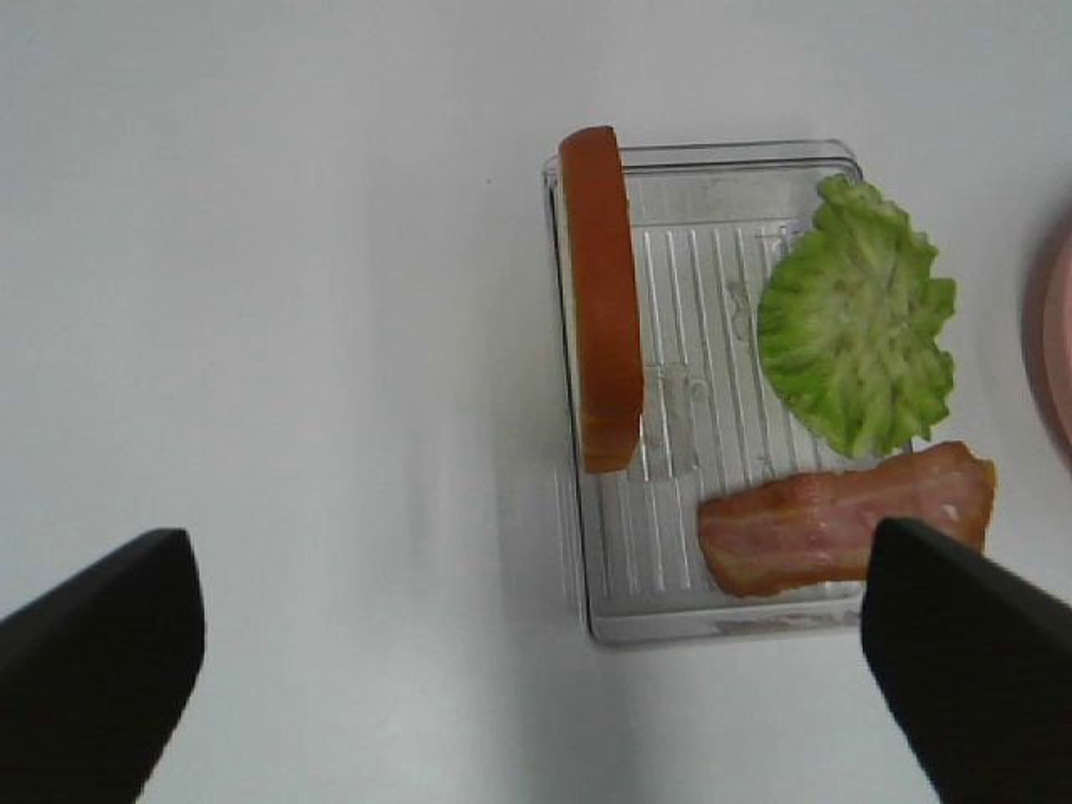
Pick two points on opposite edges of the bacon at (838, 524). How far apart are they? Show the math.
Real size ≈ 11.3 cm
Edge pixels: (704, 553), (994, 491)
Size in the image = √((994 - 704)² + (553 - 491)²) = 297 px
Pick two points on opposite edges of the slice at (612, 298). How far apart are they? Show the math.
Real size ≈ 1.8 cm
Edge pixels: (575, 301), (636, 297)
Size in the image = √((636 - 575)² + (301 - 297)²) = 61 px
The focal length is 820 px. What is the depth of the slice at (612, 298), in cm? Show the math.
Depth = focal length × real size / size in the image = 820 × 1.8 / 61 = 24.2 cm
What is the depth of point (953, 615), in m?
0.100
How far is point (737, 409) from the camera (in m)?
0.371
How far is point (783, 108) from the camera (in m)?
0.411
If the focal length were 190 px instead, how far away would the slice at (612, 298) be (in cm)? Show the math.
Depth = focal length × real size / size in the image = 190 × 1.8 / 61 = 5.6 cm
